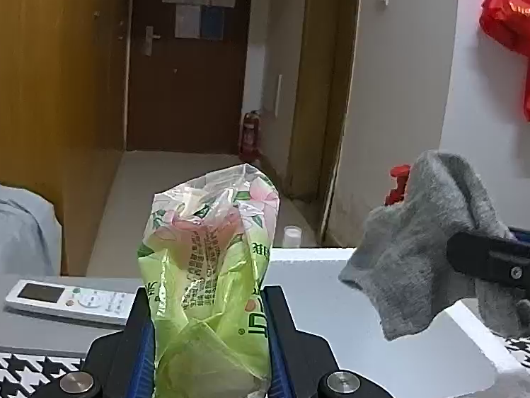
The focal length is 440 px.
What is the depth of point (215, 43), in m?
3.71
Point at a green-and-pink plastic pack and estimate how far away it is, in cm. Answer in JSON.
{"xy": [208, 318], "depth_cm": 10.2}
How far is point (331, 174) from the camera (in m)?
2.34
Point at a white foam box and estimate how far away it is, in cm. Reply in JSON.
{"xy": [451, 374], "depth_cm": 20.9}
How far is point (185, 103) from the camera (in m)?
3.86
